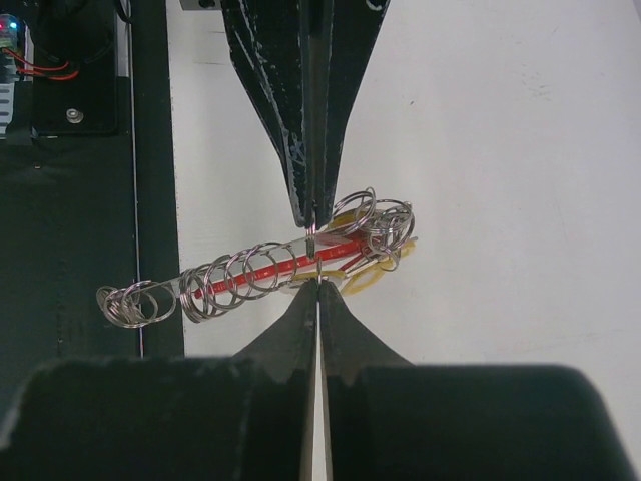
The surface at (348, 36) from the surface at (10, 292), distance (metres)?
around 0.344 m
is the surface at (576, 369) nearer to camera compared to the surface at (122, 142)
no
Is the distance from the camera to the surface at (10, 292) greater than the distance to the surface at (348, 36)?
yes
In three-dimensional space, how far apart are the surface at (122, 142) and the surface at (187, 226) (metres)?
around 0.100 m
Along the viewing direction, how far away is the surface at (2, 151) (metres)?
around 0.335 m
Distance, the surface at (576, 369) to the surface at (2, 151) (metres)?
around 0.611 m
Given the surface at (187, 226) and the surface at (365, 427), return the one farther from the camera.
the surface at (187, 226)
